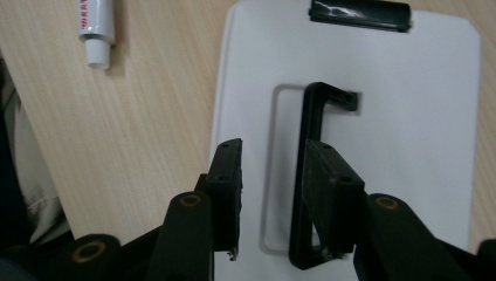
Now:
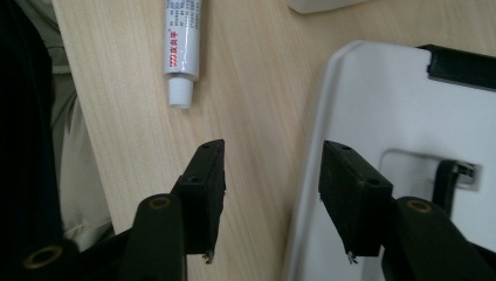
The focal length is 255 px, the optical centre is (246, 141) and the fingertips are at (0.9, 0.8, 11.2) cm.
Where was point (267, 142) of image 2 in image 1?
[184, 94]
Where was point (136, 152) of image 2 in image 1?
[68, 115]
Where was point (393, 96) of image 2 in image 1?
[281, 39]
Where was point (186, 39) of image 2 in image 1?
[97, 4]
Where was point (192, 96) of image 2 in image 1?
[110, 57]
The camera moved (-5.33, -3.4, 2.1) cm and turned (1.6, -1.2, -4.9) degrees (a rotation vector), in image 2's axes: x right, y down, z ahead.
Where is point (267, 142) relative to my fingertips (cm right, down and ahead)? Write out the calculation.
In image 1: (184, 94)
Lens distortion: small
Corrected for the turn = (184, 94) rotated by (-1.6, 1.2, 4.9) degrees = (194, 97)
Disparity in x = 194 - 267 = -73 px
Pixels from centre = 194 - 246 = -52 px
Depth = (focal length * move right - pixels from centre * move ahead) / disparity = (255 * (-5.33) - (-52) * 2.1) / (-73) = (-1359.15 - (-109.2)) / (-73) = -1249.95 / (-73) = 17.1 cm
Right of the camera = (x - centre x) * depth / focal length = (267 - 246) * 17.1 / 255 = 1.4 cm
Down from the camera = (y - centre y) * depth / focal length = (142 - 141) * 17.1 / 255 = 0.1 cm
From the fingertips = (right, down, depth) - fingertips = (1.4, 0.1, 17.1) - (0.9, 0.8, 11.2) = (0.5, -0.7, 5.9) cm
Would the fingertips close on that exact spot? no
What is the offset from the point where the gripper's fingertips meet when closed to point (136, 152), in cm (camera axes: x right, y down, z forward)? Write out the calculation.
In image 1: (68, 115)
Lens distortion: small
Corrected for the turn = (68, 115) rotated by (-1.6, 1.2, 4.9) degrees = (79, 108)
Disparity in x = 79 - 136 = -57 px
Pixels from centre = 79 - 246 = -167 px
Depth = (focal length * move right - pixels from centre * move ahead) / disparity = (255 * (-5.33) - (-167) * 2.1) / (-57) = (-1359.15 - (-350.7)) / (-57) = -1008.45 / (-57) = 17.7 cm
Right of the camera = (x - centre x) * depth / focal length = (136 - 246) * 17.7 / 255 = -7.6 cm
Down from the camera = (y - centre y) * depth / focal length = (152 - 141) * 17.7 / 255 = 0.8 cm
From the fingertips = (right, down, depth) - fingertips = (-7.6, 0.8, 17.7) - (0.9, 0.8, 11.2) = (-8.5, 0.0, 6.5) cm
Would the fingertips close on that exact spot? no
